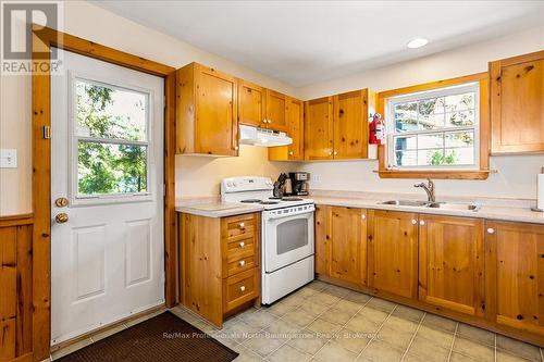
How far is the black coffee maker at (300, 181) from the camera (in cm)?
376.6
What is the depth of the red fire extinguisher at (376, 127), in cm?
300.0
